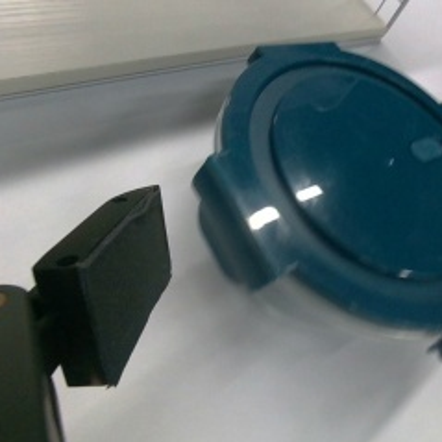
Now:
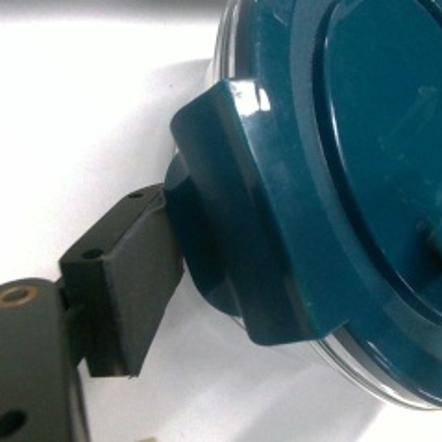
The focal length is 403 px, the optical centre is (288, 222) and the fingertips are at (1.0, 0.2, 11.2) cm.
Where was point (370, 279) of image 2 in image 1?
[327, 253]
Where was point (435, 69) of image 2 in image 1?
[373, 113]
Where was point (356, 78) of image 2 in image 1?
[300, 139]
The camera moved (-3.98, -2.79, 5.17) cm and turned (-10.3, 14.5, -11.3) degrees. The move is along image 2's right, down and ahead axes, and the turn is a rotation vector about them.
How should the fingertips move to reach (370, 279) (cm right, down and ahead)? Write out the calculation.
Match in image 1: (327, 253)
Lens distortion: small
Without the rotation = (327, 253) rotated by (10.3, -14.5, 11.3) degrees = (225, 177)
Disparity in x = 225 - 370 = -145 px
Pixels from centre = 225 - 288 = -63 px
Depth = (focal length * move right - pixels from centre * move ahead) / disparity = (403 * (-3.98) - (-63) * 5.17) / (-145) = (-1603.94 - (-325.71)) / (-145) = -1278.23 / (-145) = 8.8 cm
Right of the camera = (x - centre x) * depth / focal length = (370 - 288) * 8.8 / 403 = 1.8 cm
Down from the camera = (y - centre y) * depth / focal length = (279 - 222) * 8.8 / 403 = 1.2 cm
Offset = (right, down, depth) - fingertips = (1.8, 1.2, 8.8) - (1.0, 0.2, 11.2) = (0.8, 1.0, -2.4) cm
Between the fingers? maybe
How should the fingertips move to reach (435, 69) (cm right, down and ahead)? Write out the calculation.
Match in image 1: (373, 113)
Lens distortion: small
Without the rotation = (373, 113) rotated by (10.3, -14.5, 11.3) degrees = (300, 45)
Disparity in x = 300 - 435 = -135 px
Pixels from centre = 300 - 288 = 12 px
Depth = (focal length * move right - pixels from centre * move ahead) / disparity = (403 * (-3.98) - 12 * 5.17) / (-135) = (-1603.94 - 62.04) / (-135) = -1665.98 / (-135) = 12.3 cm
Right of the camera = (x - centre x) * depth / focal length = (435 - 288) * 12.3 / 403 = 4.5 cm
Down from the camera = (y - centre y) * depth / focal length = (69 - 222) * 12.3 / 403 = -4.7 cm
Offset = (right, down, depth) - fingertips = (4.5, -4.7, 12.3) - (1.0, 0.2, 11.2) = (3.5, -4.9, 1.1) cm
Between the fingers? no
